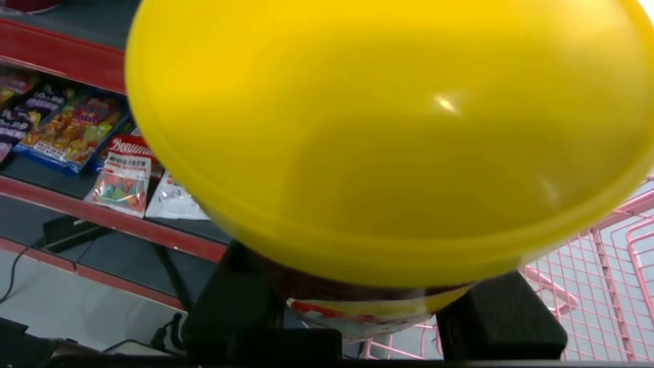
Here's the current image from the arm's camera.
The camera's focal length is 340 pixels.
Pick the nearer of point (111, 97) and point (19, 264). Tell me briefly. Point (111, 97), I think.
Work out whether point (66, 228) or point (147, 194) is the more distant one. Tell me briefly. Point (66, 228) is farther.
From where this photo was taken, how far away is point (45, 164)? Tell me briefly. Estimated at 70.2 centimetres.
